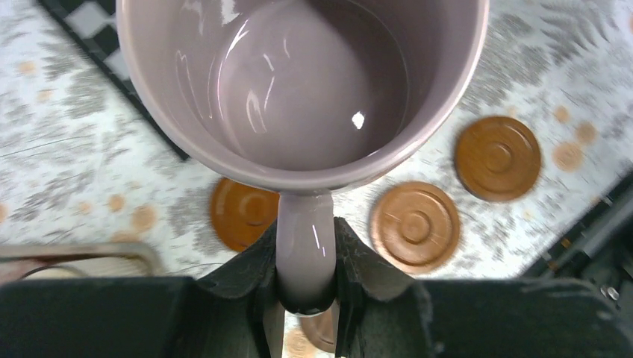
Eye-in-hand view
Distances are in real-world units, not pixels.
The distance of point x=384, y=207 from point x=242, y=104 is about 27.1 centimeters.
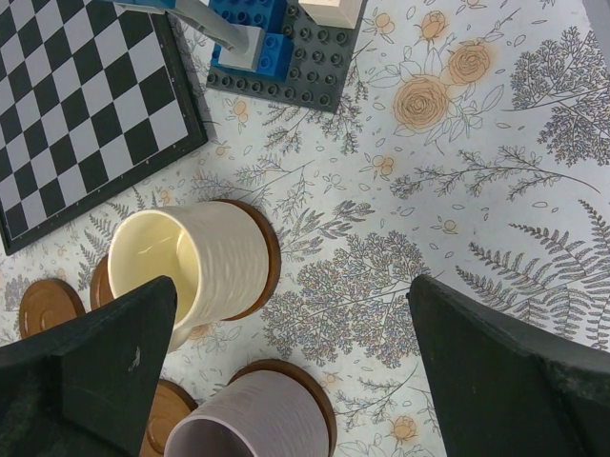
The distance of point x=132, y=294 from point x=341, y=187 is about 23.4 centimeters.
